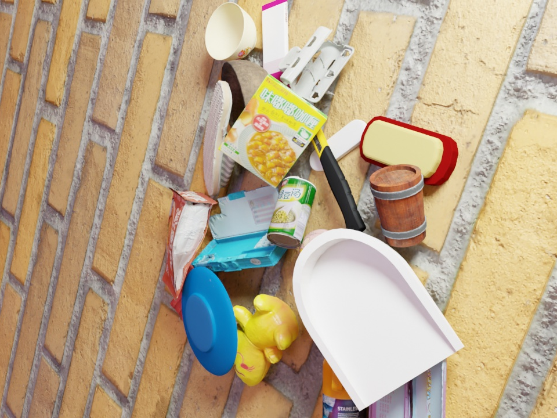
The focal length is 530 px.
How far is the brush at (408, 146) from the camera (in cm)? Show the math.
Opposite edges: (362, 134), (455, 166)
True size across the view ≈ 16.3 cm
Apparent size = √((455 - 362)² + (166 - 134)²) = 98 px
Depth = focal length × true size / apparent size = 530 × 16.3 / 98 = 88.2 cm
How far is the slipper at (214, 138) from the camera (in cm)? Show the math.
Opposite edges: (218, 80), (217, 195)
True size across the view ≈ 23.8 cm
Apparent size = √((218 - 217)² + (195 - 80)²) = 115 px
Depth = focal length × true size / apparent size = 530 × 23.8 / 115 = 109.7 cm
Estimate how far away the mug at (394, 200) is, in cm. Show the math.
Opposite edges: (395, 165), (403, 247)
True size across the view ≈ 13.3 cm
Apparent size = √((403 - 395)² + (247 - 165)²) = 82 px
Depth = focal length × true size / apparent size = 530 × 13.3 / 82 = 86.0 cm
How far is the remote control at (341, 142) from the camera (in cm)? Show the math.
Opposite edges: (310, 166), (366, 123)
True size across the view ≈ 13.0 cm
Apparent size = √((366 - 310)² + (166 - 123)²) = 71 px
Depth = focal length × true size / apparent size = 530 × 13.0 / 71 = 97.0 cm
